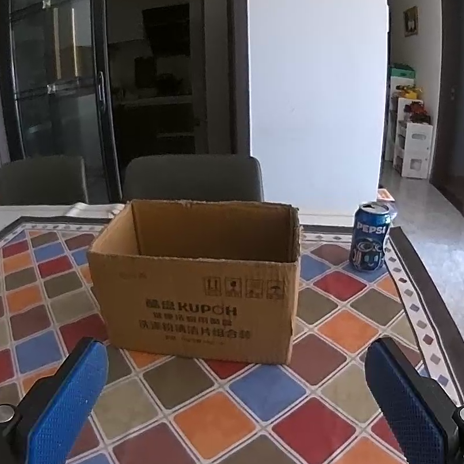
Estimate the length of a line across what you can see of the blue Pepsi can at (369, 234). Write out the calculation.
Real size ≈ 12.3 cm
Opposite edges: (359, 271), (379, 200)
Size in the image = √((379 - 359)² + (271 - 200)²) = 74 px
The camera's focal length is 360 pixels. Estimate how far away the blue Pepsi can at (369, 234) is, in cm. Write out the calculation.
Depth = focal length × real size / size in the image = 360 × 12.3 / 74 = 59.8 cm
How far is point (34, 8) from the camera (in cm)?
141.2
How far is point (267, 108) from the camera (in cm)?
144.1
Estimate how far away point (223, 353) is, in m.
0.406
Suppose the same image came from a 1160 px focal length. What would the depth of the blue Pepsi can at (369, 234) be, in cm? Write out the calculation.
Depth = focal length × real size / size in the image = 1160 × 12.3 / 74 = 192.8 cm
